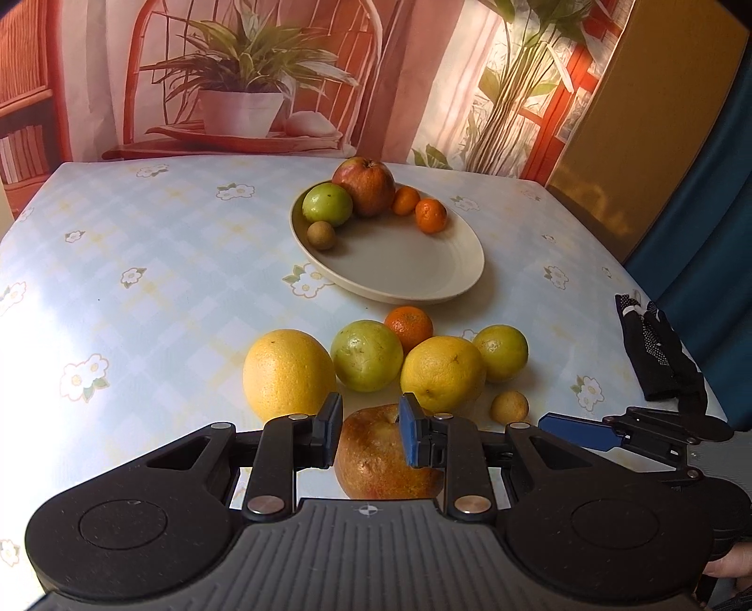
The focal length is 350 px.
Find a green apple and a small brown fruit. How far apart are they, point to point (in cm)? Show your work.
Green apple: pixel (327, 204), depth ~ 31.8 cm
Small brown fruit: pixel (321, 234), depth ~ 31.0 cm
Difference in the image plane ~ 3.2 cm
Depth difference = 31.8 - 31.0 = 0.8 cm
Distance = sqrt(difference in the image plane**2 + depth difference**2) = sqrt(3.2**2 + 0.8**2) = 3.3 cm
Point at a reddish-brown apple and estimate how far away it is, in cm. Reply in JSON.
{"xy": [388, 454], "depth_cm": 14.3}
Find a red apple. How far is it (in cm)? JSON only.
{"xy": [364, 185], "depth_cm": 33.8}
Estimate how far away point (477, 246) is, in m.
0.358
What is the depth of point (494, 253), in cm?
40.4
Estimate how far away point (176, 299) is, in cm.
25.5
